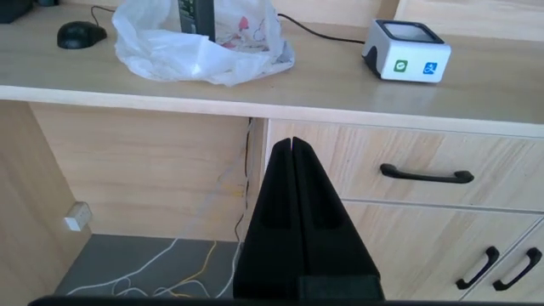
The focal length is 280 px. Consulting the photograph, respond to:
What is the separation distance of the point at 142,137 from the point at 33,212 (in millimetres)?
449

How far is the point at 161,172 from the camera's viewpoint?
1042mm

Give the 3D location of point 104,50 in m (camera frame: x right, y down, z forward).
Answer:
(-0.267, -0.176, 0.456)

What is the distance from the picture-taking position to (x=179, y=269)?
116.1 centimetres

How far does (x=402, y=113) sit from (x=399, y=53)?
10.1cm

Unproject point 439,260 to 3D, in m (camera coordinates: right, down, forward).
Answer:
(0.313, 0.188, 0.493)

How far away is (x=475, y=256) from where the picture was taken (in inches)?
19.08

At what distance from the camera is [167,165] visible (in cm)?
102.3

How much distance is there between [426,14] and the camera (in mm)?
578

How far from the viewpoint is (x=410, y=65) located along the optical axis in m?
0.379

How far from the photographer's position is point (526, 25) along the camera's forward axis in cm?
57.7

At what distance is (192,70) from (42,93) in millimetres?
195

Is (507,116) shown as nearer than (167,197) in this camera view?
Yes

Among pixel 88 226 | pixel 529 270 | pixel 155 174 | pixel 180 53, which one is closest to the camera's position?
pixel 180 53

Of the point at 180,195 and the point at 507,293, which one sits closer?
the point at 507,293

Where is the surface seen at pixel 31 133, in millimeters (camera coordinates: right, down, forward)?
(-778, -79, 919)

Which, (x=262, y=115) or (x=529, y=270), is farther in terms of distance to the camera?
(x=529, y=270)

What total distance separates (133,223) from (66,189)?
28.5 centimetres

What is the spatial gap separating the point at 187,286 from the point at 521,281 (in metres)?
1.038

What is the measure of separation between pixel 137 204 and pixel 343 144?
40.74 inches

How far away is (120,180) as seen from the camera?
1074 mm

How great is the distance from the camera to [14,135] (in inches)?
33.93

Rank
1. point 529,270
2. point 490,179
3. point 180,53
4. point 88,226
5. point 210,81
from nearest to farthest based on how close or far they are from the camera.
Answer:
point 180,53 < point 210,81 < point 490,179 < point 529,270 < point 88,226
